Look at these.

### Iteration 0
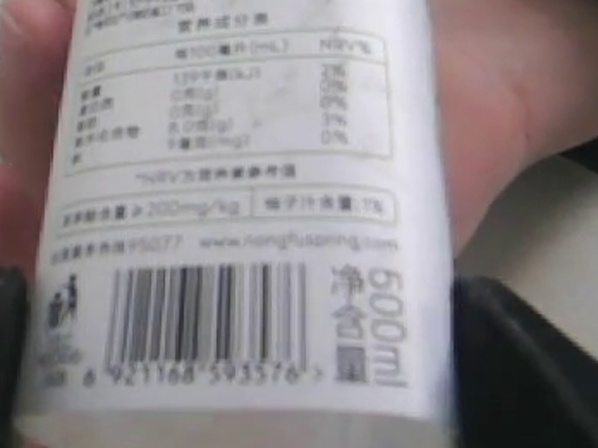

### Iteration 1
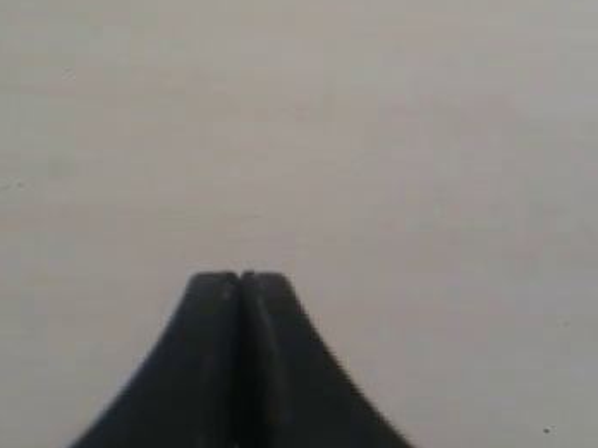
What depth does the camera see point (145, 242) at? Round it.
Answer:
36cm
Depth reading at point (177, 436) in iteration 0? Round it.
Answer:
10cm
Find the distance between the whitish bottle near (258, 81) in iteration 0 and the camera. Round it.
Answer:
11cm
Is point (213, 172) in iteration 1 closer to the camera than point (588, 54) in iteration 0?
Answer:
No
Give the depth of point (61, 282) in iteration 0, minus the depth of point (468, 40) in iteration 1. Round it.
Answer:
-44cm
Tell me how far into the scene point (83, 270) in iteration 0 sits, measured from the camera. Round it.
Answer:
10cm
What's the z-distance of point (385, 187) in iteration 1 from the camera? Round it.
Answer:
42cm
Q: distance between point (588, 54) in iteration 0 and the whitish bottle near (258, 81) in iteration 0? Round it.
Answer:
11cm
